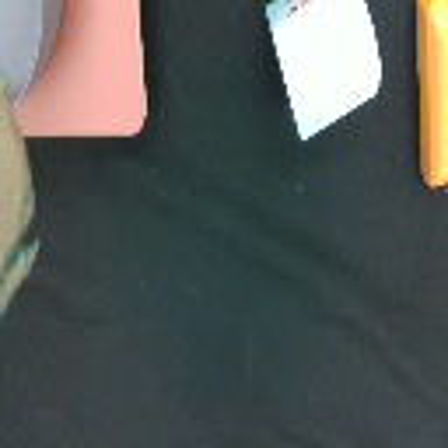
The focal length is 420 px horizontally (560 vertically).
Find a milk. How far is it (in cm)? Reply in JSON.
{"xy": [327, 61], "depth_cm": 23.5}
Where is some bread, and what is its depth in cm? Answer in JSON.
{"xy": [435, 96], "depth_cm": 29.1}
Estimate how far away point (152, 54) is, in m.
0.292
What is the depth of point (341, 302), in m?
0.354
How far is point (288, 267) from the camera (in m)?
0.344
